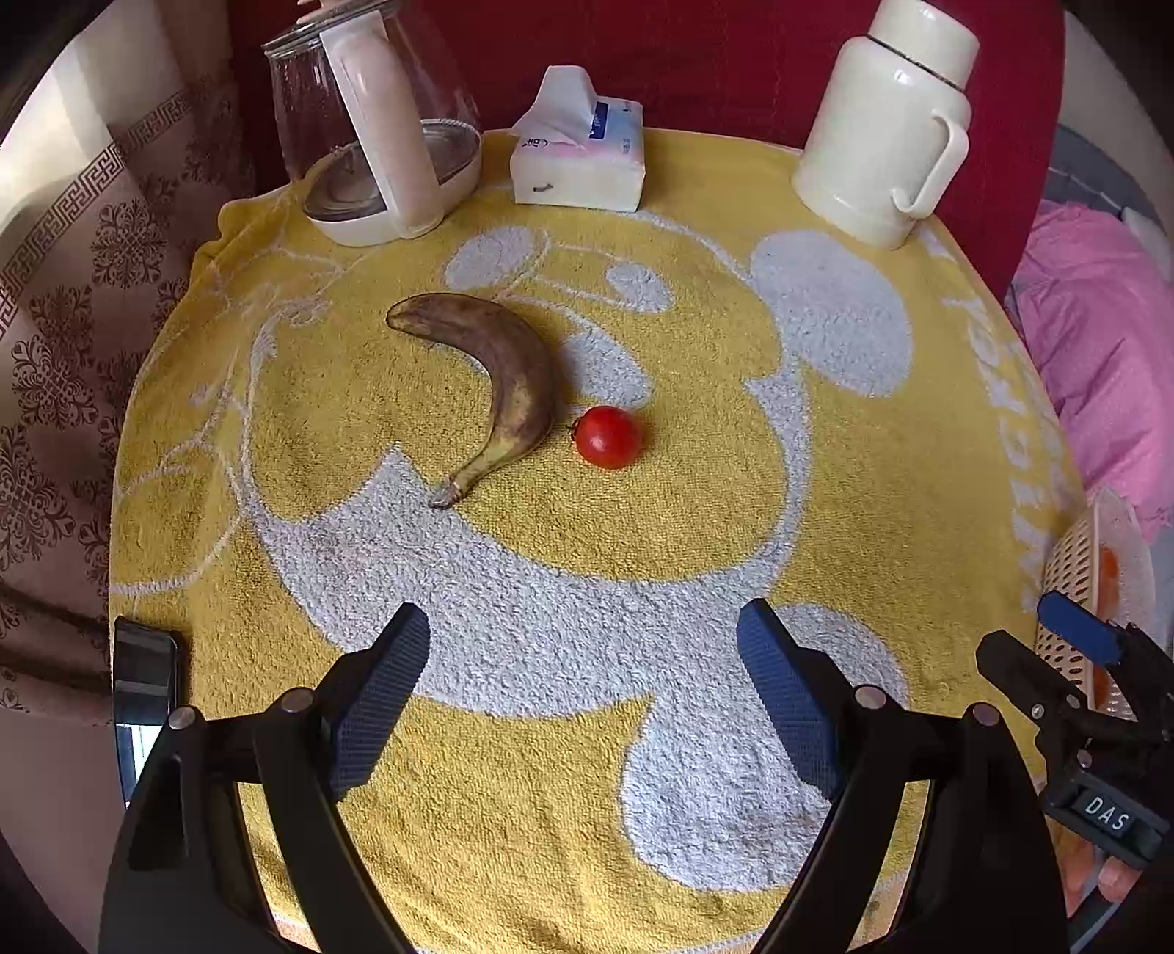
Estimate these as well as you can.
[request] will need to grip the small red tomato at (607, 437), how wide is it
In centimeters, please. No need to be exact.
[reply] Approximately 3 centimeters.
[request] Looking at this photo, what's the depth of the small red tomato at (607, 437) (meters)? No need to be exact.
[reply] Approximately 0.20 meters.
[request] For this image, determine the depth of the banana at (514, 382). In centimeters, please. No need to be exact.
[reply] Approximately 21 centimeters.
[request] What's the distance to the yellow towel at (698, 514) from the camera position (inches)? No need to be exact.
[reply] Approximately 8 inches.
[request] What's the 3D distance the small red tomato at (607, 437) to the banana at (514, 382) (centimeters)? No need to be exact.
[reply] Approximately 5 centimeters.
